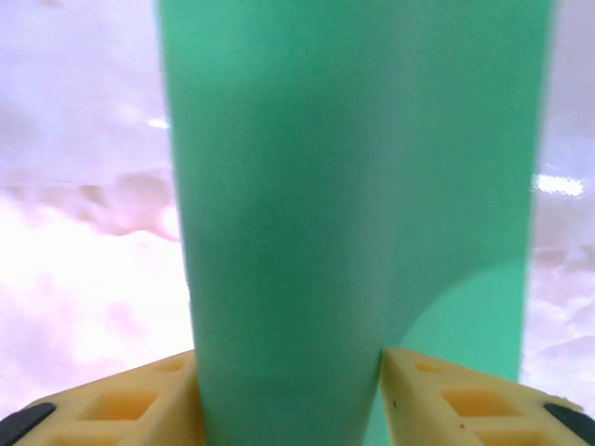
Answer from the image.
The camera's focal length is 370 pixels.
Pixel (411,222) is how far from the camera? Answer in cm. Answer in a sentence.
From the lens, pixel (411,222) is about 11.3 centimeters away.
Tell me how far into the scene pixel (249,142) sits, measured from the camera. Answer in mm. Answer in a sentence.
The distance from the camera to pixel (249,142) is 63 millimeters.
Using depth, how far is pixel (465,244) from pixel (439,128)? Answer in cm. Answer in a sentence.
Taking depth into account, pixel (465,244) and pixel (439,128) are 3.9 centimeters apart.
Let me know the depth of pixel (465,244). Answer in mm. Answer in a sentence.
Pixel (465,244) has a depth from the camera of 120 millimeters.
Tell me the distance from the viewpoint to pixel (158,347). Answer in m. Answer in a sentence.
The z-distance from the camera to pixel (158,347) is 0.157 meters.
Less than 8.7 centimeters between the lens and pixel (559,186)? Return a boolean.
False
